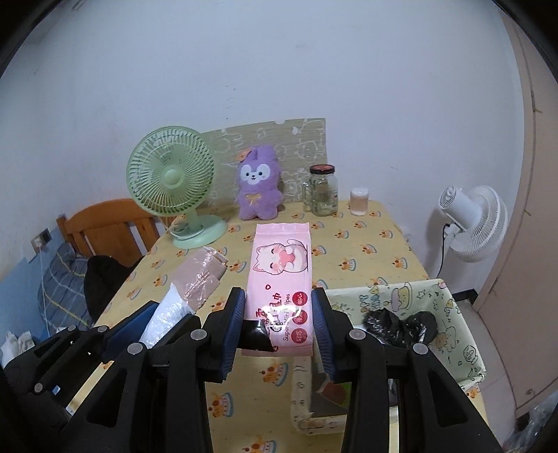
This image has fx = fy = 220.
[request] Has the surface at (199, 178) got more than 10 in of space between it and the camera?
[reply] Yes
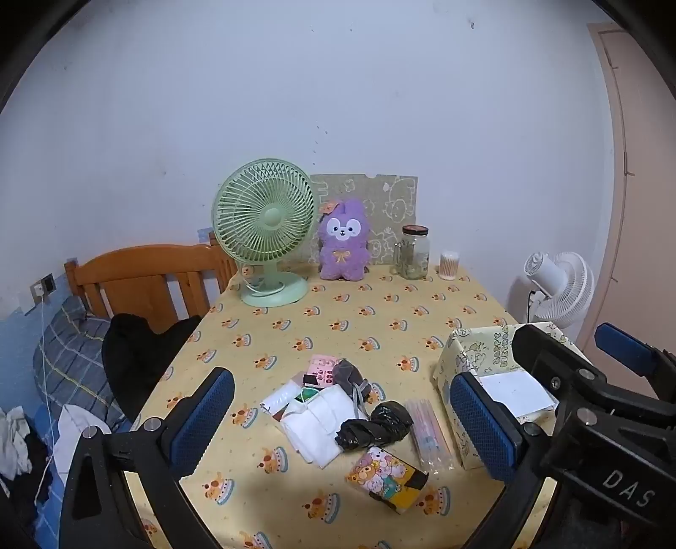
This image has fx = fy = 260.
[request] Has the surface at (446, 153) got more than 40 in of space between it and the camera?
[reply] No
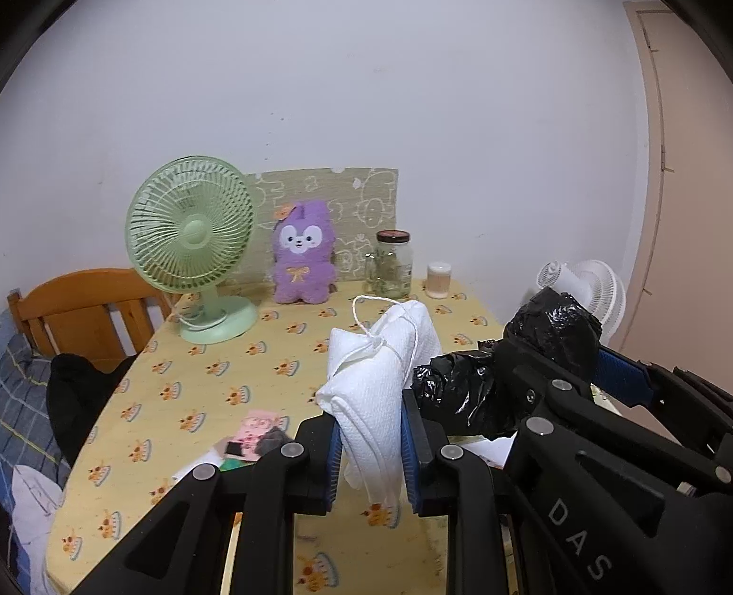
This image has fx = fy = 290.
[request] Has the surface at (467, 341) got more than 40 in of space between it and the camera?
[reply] No
